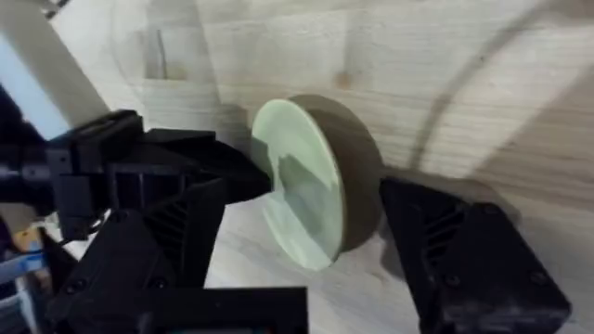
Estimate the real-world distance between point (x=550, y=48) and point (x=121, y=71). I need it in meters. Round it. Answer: 0.39 meters
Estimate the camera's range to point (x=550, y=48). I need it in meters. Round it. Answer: 0.14 meters
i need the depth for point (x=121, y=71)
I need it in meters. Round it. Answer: 0.38 meters
